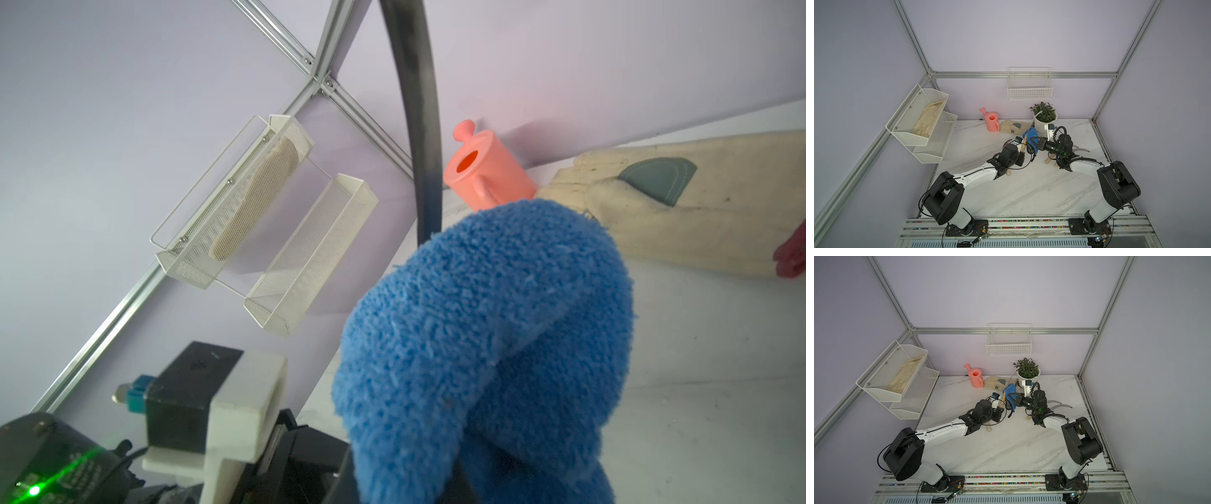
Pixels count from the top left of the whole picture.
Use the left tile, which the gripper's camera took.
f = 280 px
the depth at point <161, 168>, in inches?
22.0 inches

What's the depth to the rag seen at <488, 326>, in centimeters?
6.2 centimeters

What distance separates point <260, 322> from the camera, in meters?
0.516 meters

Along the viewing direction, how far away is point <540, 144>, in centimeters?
47.8 centimeters

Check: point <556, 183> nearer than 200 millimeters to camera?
no

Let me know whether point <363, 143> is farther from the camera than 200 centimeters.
no

